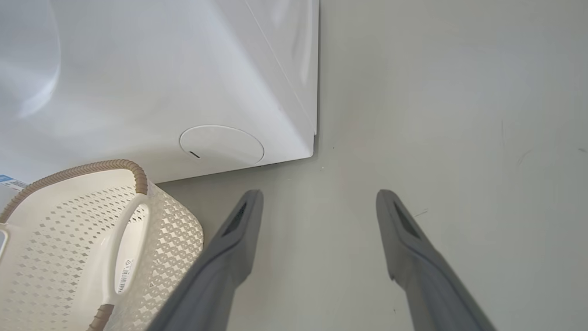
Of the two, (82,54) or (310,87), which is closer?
(82,54)

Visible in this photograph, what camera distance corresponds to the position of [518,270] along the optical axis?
10.07 inches

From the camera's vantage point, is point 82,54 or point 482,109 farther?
point 482,109

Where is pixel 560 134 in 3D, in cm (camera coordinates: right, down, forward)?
(29.2, -3.3, 28.7)

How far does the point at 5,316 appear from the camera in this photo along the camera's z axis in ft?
1.260

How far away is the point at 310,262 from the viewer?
34.2 cm

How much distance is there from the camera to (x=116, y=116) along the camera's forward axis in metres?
0.318

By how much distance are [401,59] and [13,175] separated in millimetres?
641

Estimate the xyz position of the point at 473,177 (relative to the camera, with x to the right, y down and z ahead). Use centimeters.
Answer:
(20.0, 1.3, 30.6)

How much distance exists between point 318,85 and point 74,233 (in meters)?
0.457

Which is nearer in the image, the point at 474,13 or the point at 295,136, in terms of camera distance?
the point at 295,136

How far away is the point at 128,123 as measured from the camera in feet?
1.082

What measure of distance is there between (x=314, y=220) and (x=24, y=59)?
343 millimetres

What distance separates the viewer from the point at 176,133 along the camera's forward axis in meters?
0.346

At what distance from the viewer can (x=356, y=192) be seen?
1.168 ft

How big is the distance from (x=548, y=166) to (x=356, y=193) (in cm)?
20.6

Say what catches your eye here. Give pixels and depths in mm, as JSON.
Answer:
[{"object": "basket", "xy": [54, 245], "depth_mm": 451}, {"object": "washing machine", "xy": [142, 59], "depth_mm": 244}]

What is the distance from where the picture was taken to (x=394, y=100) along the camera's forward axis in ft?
1.284
